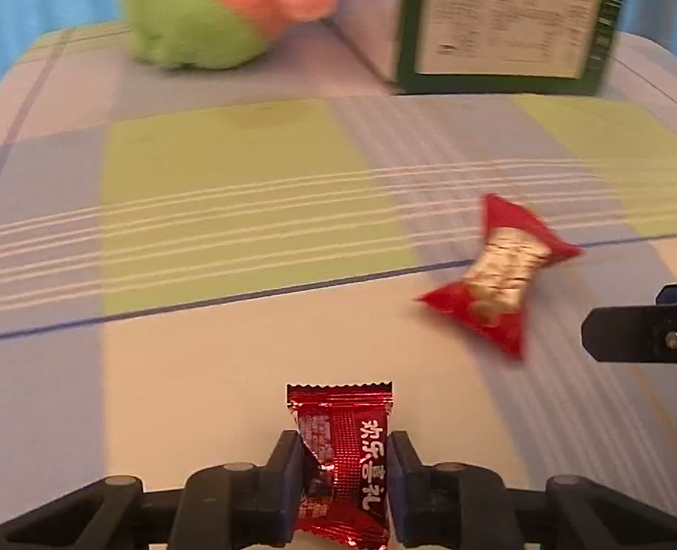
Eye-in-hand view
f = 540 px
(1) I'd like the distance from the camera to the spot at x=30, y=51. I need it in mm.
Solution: Approximately 453 millimeters
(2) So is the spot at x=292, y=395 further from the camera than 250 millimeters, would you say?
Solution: No
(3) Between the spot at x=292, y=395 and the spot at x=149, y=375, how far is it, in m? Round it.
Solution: Approximately 0.07 meters
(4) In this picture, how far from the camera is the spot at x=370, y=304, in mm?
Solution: Approximately 235 millimeters
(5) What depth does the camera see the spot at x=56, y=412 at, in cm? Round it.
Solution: Approximately 18 centimeters
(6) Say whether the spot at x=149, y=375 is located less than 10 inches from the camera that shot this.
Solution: Yes
